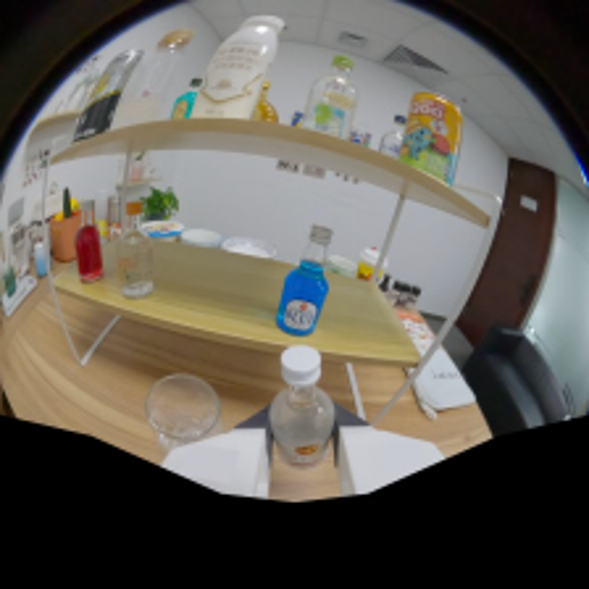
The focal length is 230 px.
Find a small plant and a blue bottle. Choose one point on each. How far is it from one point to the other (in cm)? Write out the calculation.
Small plant: pixel (161, 206), depth ≈ 115.7 cm
Blue bottle: pixel (306, 290), depth ≈ 19.2 cm
Offset in the image plane ≈ 98.7 cm
Depth offset = 115.7 − 19.2 = 96.5 cm
Total distance = √(offset in the image plane² + depth offset²) = √(98.7² + 96.5²) = 138.0 cm
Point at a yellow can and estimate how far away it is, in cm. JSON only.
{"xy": [432, 138], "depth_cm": 12.5}
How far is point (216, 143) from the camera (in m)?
0.180
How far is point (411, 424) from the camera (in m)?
0.315
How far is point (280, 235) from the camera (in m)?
1.990
